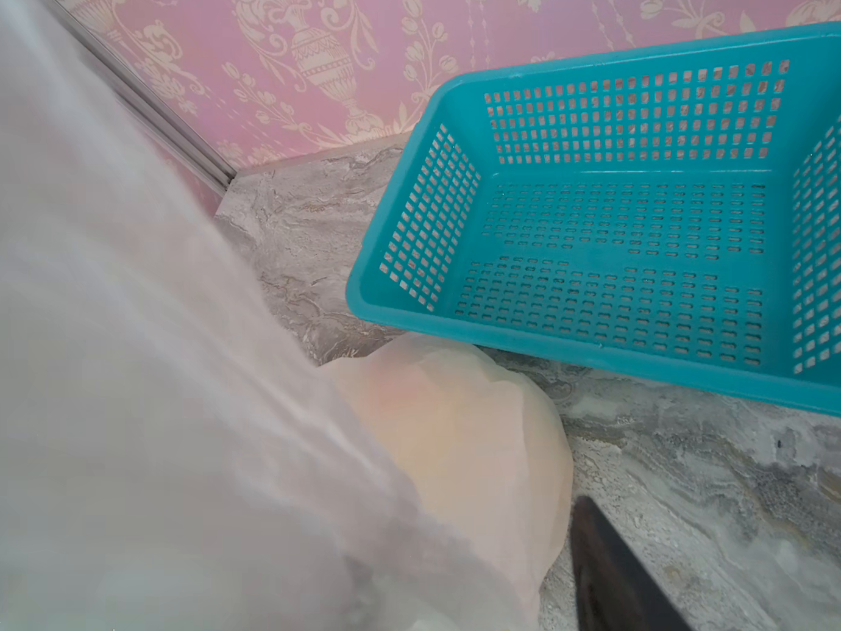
the basket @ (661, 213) left-right offset from the gripper axis - Right: 19.3cm
the basket forward distance from tips along the gripper's axis - 32.1cm
